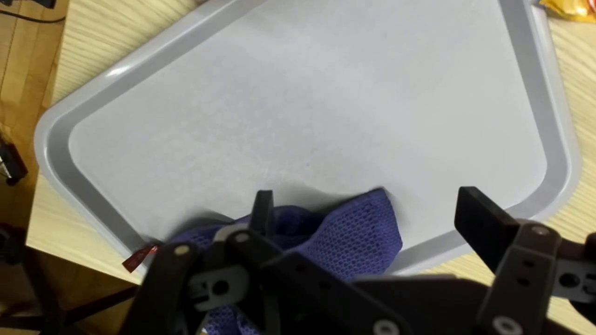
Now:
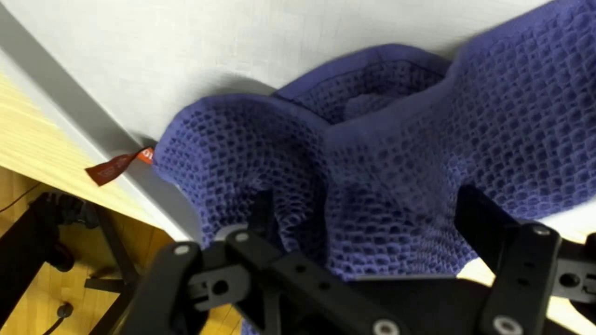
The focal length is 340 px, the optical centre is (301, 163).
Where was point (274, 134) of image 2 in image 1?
hidden
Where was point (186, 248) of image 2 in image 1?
on the gripper
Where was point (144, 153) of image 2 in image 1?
[153, 249]
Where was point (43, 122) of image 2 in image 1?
[81, 227]
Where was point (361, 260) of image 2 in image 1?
hidden
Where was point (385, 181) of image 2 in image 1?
hidden
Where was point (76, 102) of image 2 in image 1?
[113, 221]
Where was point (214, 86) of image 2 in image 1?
[200, 217]
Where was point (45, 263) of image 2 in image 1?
out of view
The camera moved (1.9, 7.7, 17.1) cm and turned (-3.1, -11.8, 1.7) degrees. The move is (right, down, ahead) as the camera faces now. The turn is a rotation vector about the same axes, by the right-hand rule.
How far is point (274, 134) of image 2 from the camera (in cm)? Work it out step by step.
In image 1: hidden, so can't triangulate
Depth by eye ≈ 16.2 cm
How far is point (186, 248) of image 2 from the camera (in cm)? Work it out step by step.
In image 1: it moves with the camera, so can't triangulate
Depth by eye ≈ 10.7 cm
